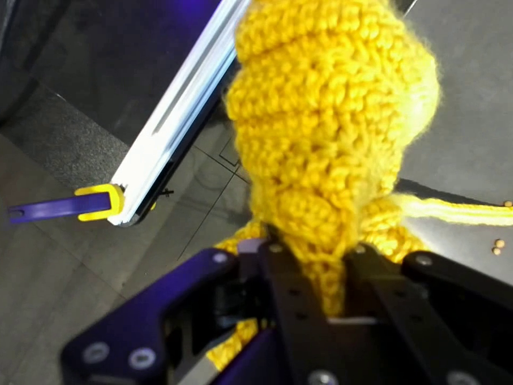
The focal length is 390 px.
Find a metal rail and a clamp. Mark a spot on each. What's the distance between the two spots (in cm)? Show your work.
Metal rail: pixel (183, 114), depth ~ 32.0 cm
Clamp: pixel (84, 205), depth ~ 31.5 cm
Difference in the image plane ~ 10.8 cm
Depth difference = 32.0 - 31.5 = 0.5 cm
Distance = sqrt(difference in the image plane**2 + depth difference**2) = sqrt(10.8**2 + 0.5**2) = 10.8 cm
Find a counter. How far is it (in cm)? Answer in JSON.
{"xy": [498, 134], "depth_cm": 30.1}
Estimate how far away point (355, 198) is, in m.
0.12
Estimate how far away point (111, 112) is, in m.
0.36
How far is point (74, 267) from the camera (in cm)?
148.8
